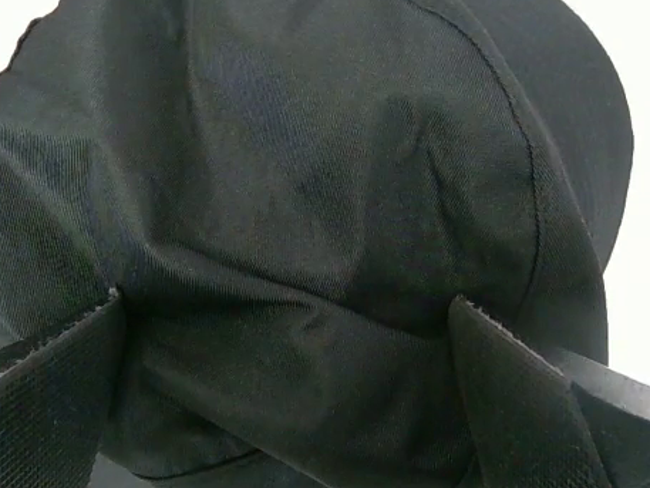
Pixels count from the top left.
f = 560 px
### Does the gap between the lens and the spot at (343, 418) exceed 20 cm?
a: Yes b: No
b: No

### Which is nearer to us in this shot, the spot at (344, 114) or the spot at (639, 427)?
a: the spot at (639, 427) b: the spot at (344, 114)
a: the spot at (639, 427)

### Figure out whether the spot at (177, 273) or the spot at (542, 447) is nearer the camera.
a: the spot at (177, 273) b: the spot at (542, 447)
b: the spot at (542, 447)

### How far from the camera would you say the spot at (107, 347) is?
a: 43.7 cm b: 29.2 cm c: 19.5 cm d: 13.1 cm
d: 13.1 cm

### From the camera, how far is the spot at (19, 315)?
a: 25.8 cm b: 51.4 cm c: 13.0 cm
c: 13.0 cm

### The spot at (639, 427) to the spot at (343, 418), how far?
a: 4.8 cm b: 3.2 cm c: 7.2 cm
c: 7.2 cm

